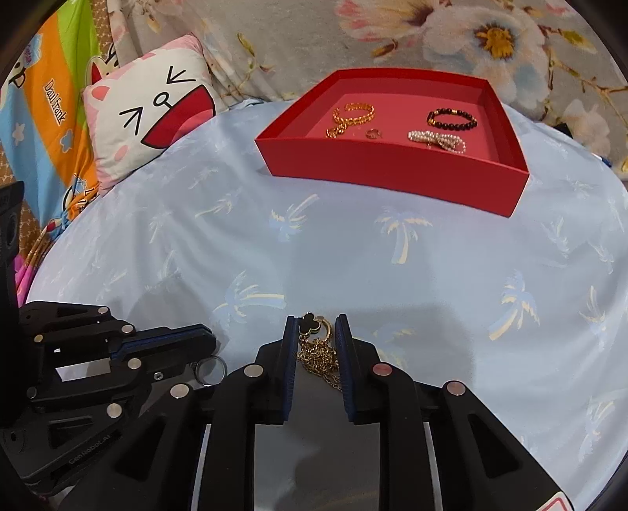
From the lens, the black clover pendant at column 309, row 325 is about 12.8 centimetres away.
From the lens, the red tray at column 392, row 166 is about 17.4 centimetres away.
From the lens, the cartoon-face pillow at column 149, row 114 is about 35.8 centimetres away.
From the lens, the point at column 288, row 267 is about 16.4 centimetres away.
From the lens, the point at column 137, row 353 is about 8.6 centimetres away.
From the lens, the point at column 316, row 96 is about 27.6 centimetres away.
